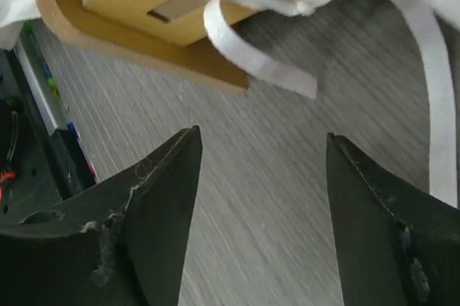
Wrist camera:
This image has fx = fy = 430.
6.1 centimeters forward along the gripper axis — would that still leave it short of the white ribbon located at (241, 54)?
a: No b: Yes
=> a
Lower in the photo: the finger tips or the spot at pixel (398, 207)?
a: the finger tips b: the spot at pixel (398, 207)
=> b
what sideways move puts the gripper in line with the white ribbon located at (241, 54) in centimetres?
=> left 0.7 centimeters
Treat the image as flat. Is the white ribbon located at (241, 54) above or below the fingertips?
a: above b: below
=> a
